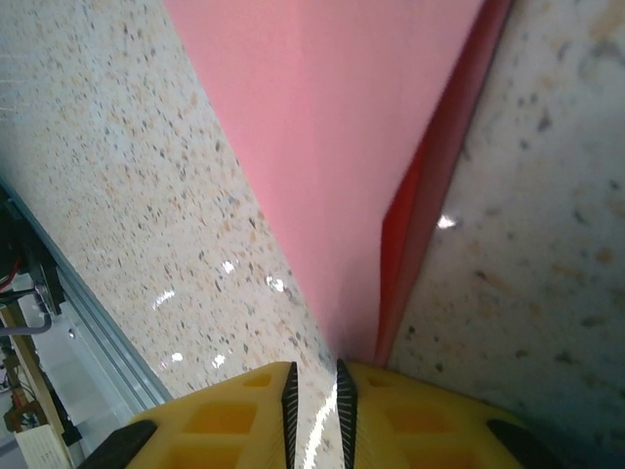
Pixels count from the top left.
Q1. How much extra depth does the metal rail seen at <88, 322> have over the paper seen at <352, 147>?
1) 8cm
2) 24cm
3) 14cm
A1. 2) 24cm

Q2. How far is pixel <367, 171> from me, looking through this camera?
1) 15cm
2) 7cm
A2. 2) 7cm

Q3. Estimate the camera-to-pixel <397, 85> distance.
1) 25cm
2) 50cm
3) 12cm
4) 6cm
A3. 4) 6cm

